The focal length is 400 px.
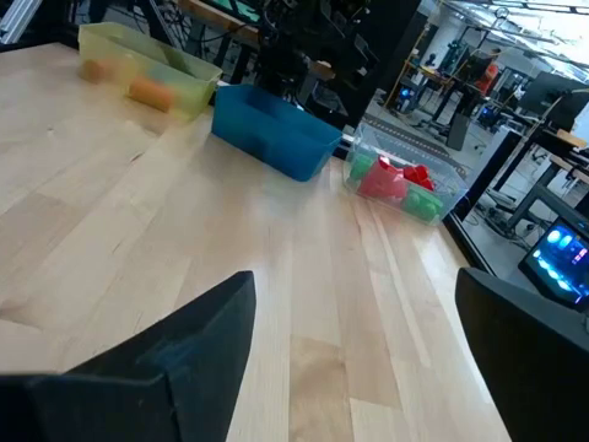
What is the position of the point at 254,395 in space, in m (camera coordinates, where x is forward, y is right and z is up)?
(0.262, -0.026, -0.114)

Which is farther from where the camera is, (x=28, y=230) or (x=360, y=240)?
(x=360, y=240)

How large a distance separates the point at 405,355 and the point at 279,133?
13.69 inches

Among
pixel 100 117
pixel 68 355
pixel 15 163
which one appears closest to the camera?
pixel 68 355

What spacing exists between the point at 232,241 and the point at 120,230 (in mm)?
101

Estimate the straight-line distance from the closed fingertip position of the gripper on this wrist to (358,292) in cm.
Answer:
31.3

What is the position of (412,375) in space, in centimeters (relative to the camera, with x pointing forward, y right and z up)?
(33.9, 10.3, -13.3)

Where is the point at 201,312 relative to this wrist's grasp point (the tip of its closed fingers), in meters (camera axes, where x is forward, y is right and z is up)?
(-0.028, -0.035, 0.000)

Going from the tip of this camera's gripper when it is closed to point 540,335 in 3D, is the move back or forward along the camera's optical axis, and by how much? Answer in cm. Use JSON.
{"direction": "back", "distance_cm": 3.7}

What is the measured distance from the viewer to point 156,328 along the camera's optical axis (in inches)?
2.90

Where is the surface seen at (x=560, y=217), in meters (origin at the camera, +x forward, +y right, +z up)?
(3.100, 2.156, 0.025)

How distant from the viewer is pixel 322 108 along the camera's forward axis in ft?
8.16

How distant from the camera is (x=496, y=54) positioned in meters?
4.53

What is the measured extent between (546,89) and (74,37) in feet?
14.33

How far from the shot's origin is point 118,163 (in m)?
0.43

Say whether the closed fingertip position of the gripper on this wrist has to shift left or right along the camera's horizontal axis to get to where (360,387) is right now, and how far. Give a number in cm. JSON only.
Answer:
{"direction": "right", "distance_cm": 3.4}

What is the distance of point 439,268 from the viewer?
0.54m

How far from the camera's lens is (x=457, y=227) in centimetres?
66.3

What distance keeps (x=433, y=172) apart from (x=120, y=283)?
2.099 ft

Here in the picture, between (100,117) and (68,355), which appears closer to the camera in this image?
(68,355)

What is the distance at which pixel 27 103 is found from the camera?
46.3cm

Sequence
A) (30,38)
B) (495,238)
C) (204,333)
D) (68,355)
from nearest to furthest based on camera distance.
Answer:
(204,333) < (68,355) < (30,38) < (495,238)

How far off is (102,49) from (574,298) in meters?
3.38

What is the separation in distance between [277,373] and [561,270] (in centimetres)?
330.5

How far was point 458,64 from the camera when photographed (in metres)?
4.85

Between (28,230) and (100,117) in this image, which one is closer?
(28,230)

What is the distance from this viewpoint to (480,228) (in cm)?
360.1
